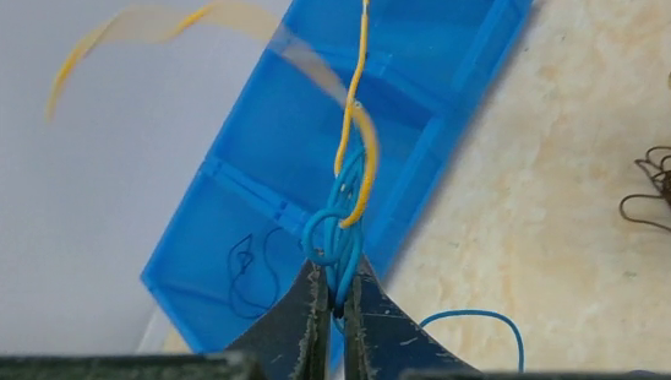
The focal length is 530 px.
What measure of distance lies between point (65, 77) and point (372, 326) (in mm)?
654

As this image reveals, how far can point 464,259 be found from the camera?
0.455 m

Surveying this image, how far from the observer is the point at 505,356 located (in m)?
0.399

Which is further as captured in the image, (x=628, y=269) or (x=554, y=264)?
(x=554, y=264)

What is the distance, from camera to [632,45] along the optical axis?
428mm

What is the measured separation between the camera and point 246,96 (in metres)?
0.591

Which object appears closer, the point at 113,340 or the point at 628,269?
the point at 628,269

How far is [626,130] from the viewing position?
405 millimetres

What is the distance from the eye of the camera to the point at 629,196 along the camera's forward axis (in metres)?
0.384

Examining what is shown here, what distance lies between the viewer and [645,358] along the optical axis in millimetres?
339

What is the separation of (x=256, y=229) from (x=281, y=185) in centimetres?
6.1

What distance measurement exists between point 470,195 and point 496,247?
0.187 feet

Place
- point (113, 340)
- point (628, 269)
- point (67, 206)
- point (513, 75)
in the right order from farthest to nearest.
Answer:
point (113, 340) > point (67, 206) > point (513, 75) > point (628, 269)

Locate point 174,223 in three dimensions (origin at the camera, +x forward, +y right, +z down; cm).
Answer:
(58.9, -17.9, 3.8)

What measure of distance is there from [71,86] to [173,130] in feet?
0.459

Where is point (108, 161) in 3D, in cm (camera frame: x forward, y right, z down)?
(68.0, -29.2, -3.7)

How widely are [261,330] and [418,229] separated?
1.378 feet

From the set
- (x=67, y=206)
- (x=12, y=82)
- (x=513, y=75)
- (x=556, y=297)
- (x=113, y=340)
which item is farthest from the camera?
(x=113, y=340)

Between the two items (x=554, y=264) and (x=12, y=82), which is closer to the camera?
(x=554, y=264)

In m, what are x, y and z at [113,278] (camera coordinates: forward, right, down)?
(0.704, -0.297, 0.119)

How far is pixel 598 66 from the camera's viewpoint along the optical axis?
44.2 centimetres

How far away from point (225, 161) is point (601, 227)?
0.387 m

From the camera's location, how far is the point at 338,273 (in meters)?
0.121
